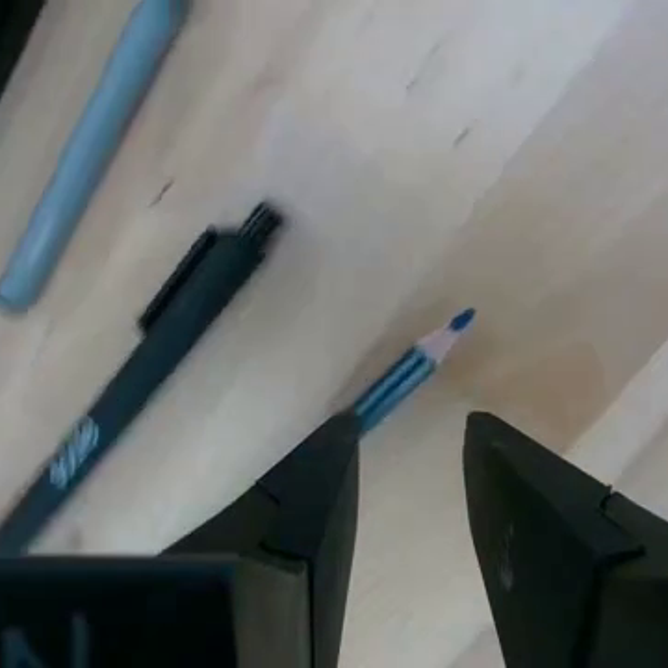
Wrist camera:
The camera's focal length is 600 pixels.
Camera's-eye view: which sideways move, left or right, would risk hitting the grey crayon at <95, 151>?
left
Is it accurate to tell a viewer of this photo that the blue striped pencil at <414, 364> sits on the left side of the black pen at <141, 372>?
no
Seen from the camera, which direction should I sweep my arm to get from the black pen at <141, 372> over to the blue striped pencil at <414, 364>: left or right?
right
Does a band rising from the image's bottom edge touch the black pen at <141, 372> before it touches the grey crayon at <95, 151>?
yes
